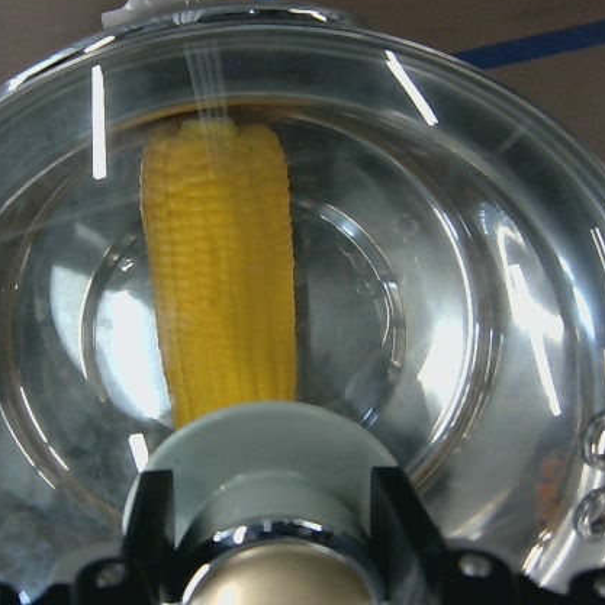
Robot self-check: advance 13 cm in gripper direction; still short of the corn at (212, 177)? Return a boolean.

false

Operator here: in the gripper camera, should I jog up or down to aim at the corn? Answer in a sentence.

I'd say up.

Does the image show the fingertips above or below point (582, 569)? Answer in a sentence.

In the image, the fingertips are above point (582, 569).

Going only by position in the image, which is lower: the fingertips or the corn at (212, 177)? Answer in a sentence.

In the image, the fingertips appear lower than the corn at (212, 177).

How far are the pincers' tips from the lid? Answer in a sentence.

That's about 13.8 cm.

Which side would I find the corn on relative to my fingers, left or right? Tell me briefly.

Looks like left.

